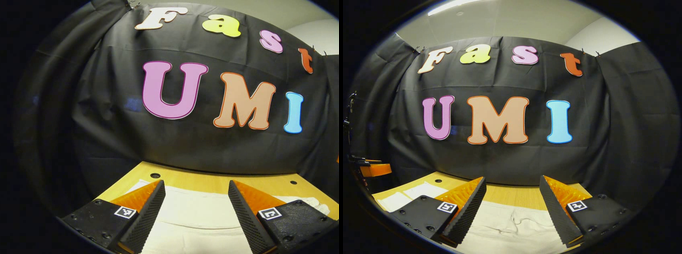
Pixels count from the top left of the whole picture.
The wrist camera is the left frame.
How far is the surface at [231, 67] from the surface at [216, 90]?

162 mm.

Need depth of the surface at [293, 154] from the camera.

450 mm.

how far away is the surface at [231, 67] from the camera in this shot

509 mm.

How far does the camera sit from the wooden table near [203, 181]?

562 mm.

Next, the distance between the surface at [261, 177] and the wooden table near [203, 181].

370 mm.

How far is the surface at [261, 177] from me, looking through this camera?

556 mm.

